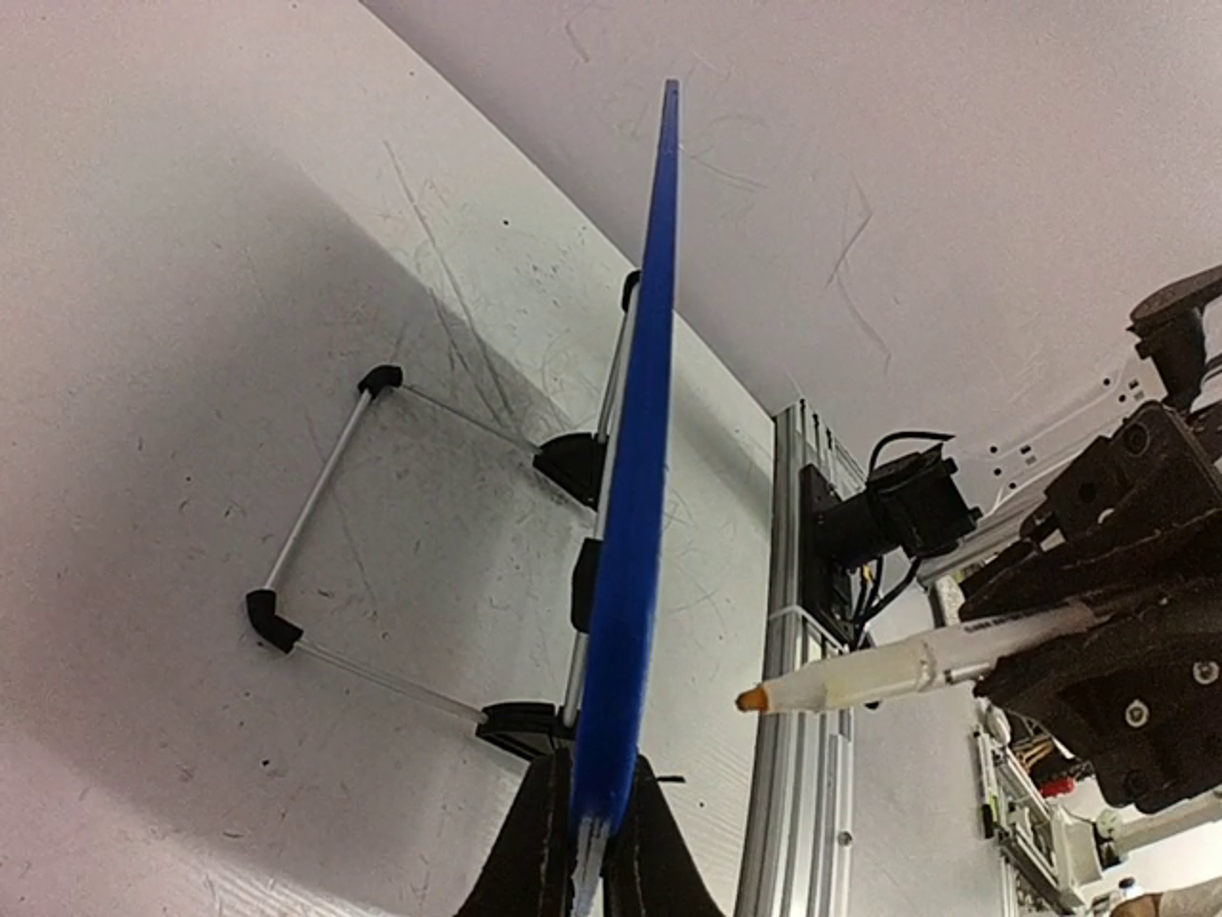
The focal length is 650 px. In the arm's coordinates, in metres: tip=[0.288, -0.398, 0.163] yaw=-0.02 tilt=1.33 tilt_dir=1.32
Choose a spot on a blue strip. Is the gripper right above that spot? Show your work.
Blue strip: at (625, 591)
Spot straight below the gripper: (281, 840)
Error right in the image: about -0.029 m (as if seen from straight overhead; perspective puts the point's pixel right of the landing spot)
Error up in the image: about 0.006 m
Image right, in the arm's axes = (cos(yaw), sin(yaw)) = (cos(-0.02), sin(-0.02)) = (1.000, -0.020)
Image up, in the arm's axes = (-sin(yaw), cos(yaw)) = (0.020, 1.000)
Move = error right * image right + error up * image up = -0.029 * (1.000, -0.020) + 0.006 * (0.020, 1.000) = (-0.029, 0.007) m
Target = tip + move = (0.288, -0.398) + (-0.029, 0.007) = (0.259, -0.391) m
Length of the move = sqrt((-0.029)^2 + 0.007^2) = 0.030 m
Lined up (within 0.02 m)? 0.030 >= 0.02, so no
